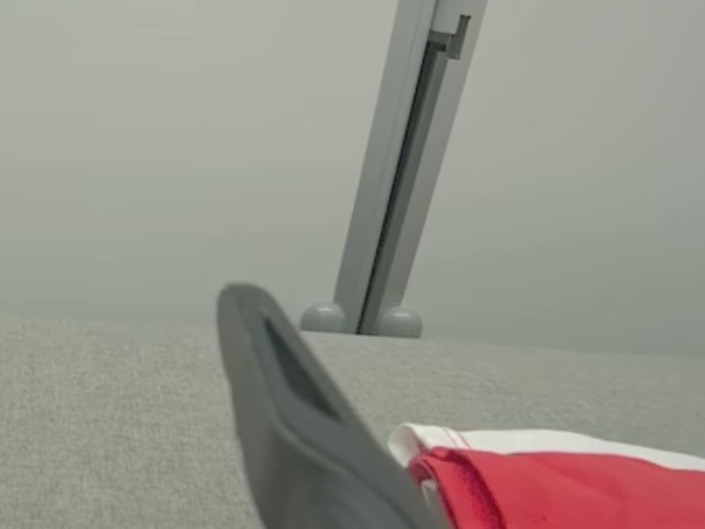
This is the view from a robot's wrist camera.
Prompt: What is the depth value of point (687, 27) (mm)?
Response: 743 millimetres

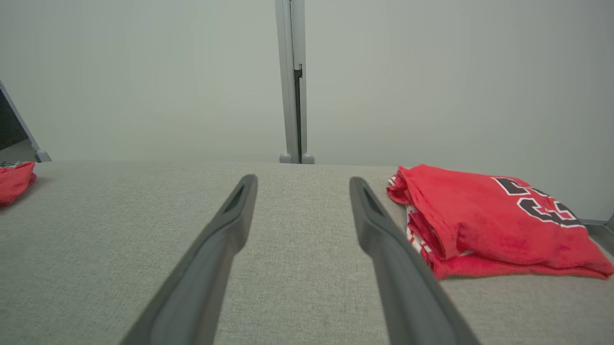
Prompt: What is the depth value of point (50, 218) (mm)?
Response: 306 millimetres

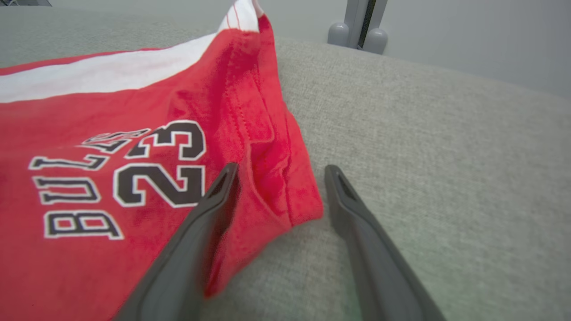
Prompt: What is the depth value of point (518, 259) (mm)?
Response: 79 millimetres

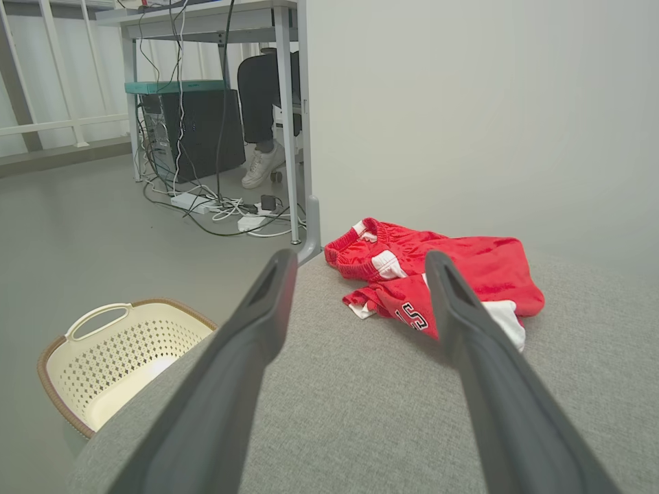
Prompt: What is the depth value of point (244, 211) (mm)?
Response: 1577 millimetres

